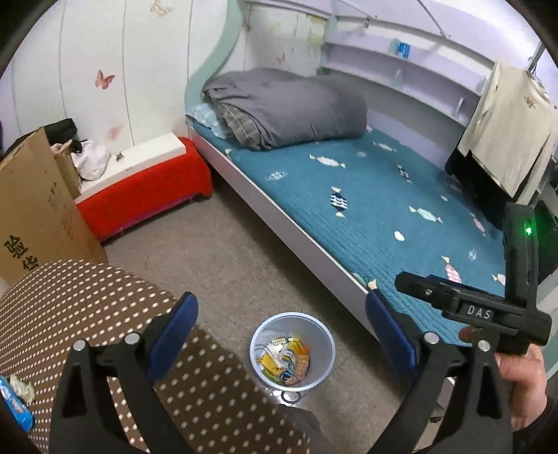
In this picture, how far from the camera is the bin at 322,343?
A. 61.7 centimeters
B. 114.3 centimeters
A
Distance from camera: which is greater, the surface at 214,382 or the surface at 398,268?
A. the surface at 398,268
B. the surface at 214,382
A
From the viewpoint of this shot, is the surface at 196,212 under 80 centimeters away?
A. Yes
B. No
B
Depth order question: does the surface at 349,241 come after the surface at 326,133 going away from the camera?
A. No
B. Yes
A
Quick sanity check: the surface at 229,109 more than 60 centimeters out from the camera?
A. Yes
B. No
A
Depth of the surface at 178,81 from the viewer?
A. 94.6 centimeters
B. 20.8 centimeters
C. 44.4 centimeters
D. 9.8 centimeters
A
